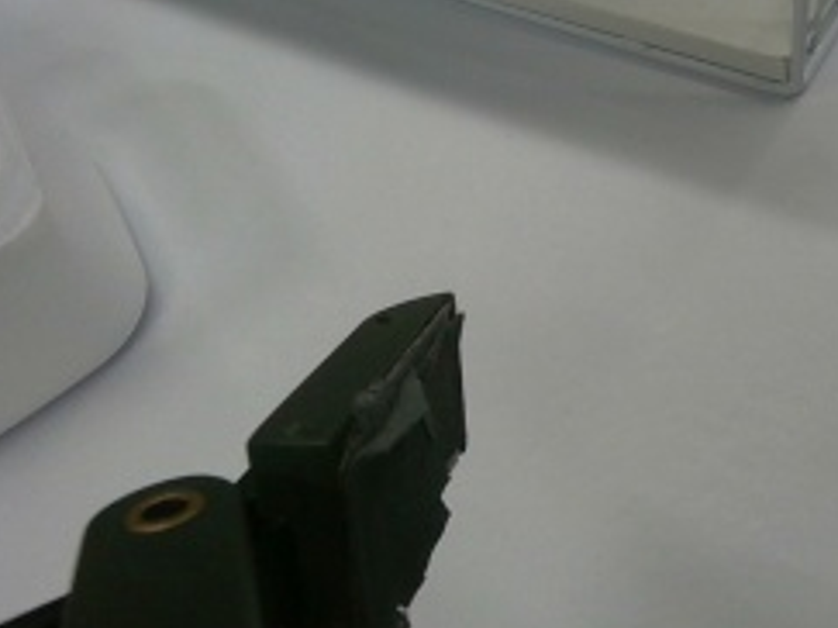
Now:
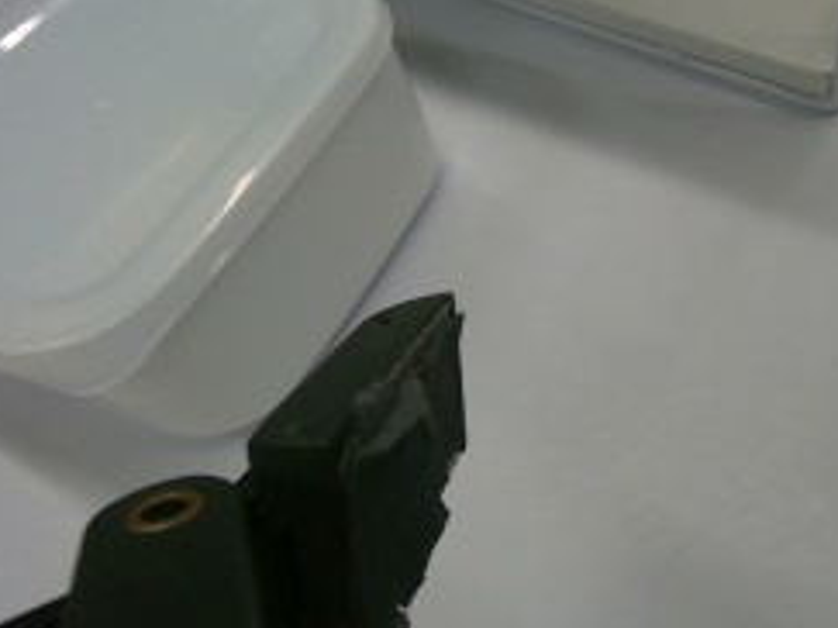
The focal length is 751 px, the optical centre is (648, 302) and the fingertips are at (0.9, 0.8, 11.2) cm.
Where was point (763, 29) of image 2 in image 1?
[720, 16]
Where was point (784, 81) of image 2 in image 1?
[742, 67]
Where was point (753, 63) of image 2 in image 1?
[710, 50]
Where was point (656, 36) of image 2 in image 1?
[616, 26]
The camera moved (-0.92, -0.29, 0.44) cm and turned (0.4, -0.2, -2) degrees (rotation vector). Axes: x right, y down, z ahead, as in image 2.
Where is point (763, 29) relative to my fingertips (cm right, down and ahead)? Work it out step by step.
Match in image 1: (720, 16)
Lens distortion: small
Corrected for the turn = (720, 16) rotated by (-0.4, 0.2, 2) degrees = (732, 25)
Shift in x = 732 - 763 = -31 px
Pixels from centre = 732 - 648 = 84 px
Depth = (focal length × move right - pixels from centre × move ahead) / shift = (751 × (-0.92) - 84 × 0.44) / (-31) = (-690.92 - 36.96) / (-31) = -727.88 / (-31) = 23.5 cm
Right of the camera = (x - centre x) × depth / focal length = (763 - 648) × 23.5 / 751 = 3.6 cm
Down from the camera = (y - centre y) × depth / focal length = (29 - 302) × 23.5 / 751 = -8.5 cm
Offset = (right, down, depth) - fingertips = (3.6, -8.5, 23.5) - (0.9, 0.8, 11.2) = (2.7, -9.3, 12.3) cm
Between the fingers? no
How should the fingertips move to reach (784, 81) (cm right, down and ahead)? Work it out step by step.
Match in image 1: (742, 67)
Lens distortion: small
Corrected for the turn = (742, 67) rotated by (-0.4, 0.2, 2) degrees = (752, 76)
Shift in x = 752 - 784 = -32 px
Pixels from centre = 752 - 648 = 104 px
Depth = (focal length × move right - pixels from centre × move ahead) / shift = (751 × (-0.92) - 104 × 0.44) / (-32) = (-690.92 - 45.76) / (-32) = -736.68 / (-32) = 23.0 cm
Right of the camera = (x - centre x) × depth / focal length = (784 - 648) × 23.0 / 751 = 4.2 cm
Down from the camera = (y - centre y) × depth / focal length = (81 - 302) × 23.0 / 751 = -6.8 cm
Offset = (right, down, depth) - fingertips = (4.2, -6.8, 23.0) - (0.9, 0.8, 11.2) = (3.3, -7.6, 11.8) cm
Between the fingers? no
